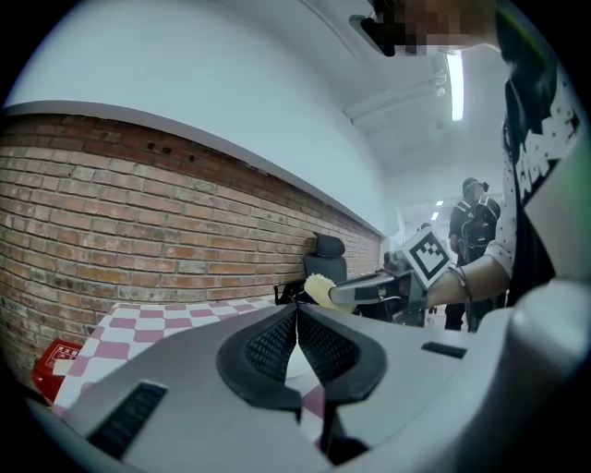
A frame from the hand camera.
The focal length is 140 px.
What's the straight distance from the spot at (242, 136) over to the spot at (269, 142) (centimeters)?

15.1

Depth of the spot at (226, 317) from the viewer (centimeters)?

44.3

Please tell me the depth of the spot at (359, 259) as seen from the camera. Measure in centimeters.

175.2

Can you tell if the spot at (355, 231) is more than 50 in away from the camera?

yes

